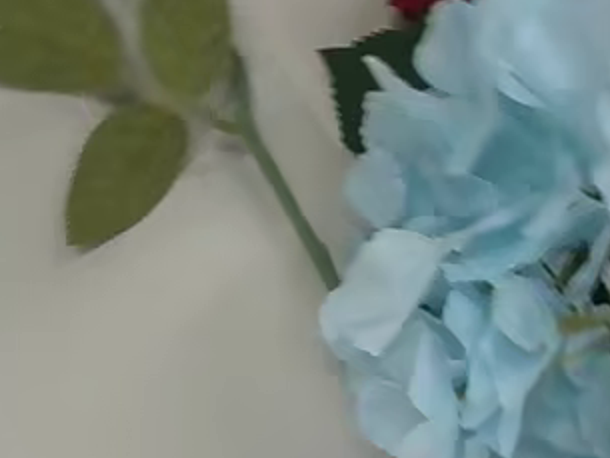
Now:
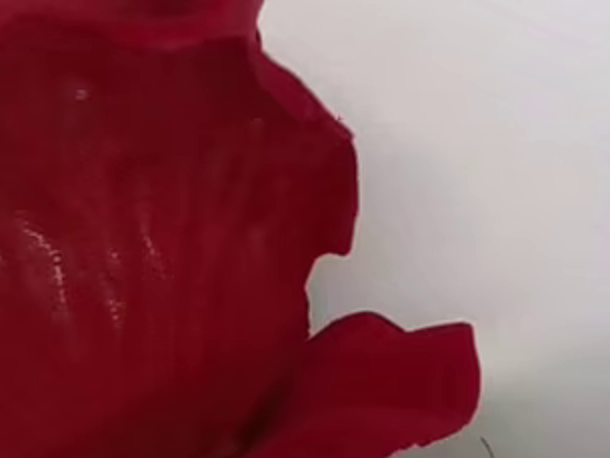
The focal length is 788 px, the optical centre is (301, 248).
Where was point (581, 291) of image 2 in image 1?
out of view
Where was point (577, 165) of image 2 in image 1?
out of view
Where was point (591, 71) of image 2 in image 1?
out of view
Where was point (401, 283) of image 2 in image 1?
out of view
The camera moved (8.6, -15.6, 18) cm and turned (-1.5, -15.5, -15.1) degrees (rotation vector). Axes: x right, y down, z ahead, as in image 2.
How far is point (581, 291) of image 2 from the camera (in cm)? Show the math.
Same point in image 1: out of view, so can't triangulate
Depth ≈ 11.9 cm
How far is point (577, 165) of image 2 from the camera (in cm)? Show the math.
Same point in image 1: out of view, so can't triangulate
Depth ≈ 12.2 cm
